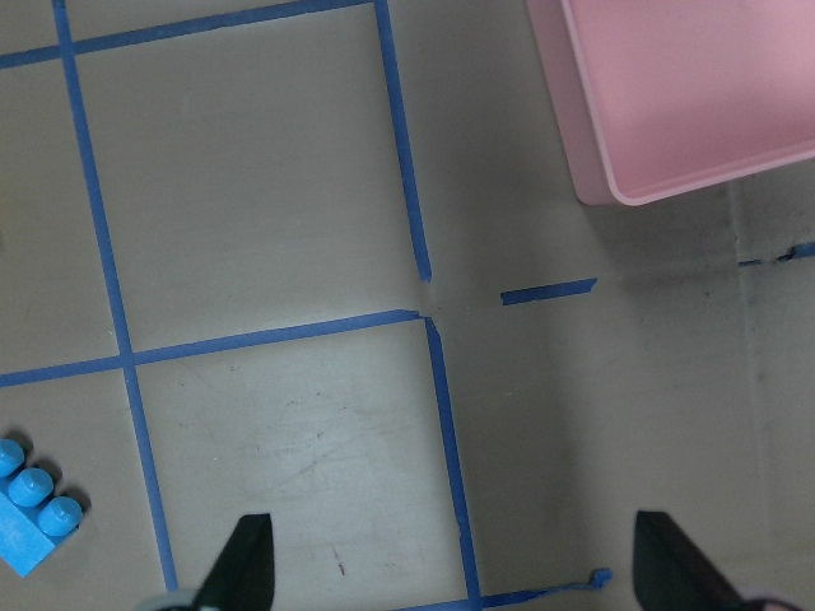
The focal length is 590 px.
(1) Is the blue block at 32,511 left or right of the robot hand? Answer in a sentence.
Solution: With the gripper as reference, the blue block at 32,511 sits to the left.
(2) Still short of the blue block at 32,511 after the jaws advance 200 mm straight ahead?
Solution: yes
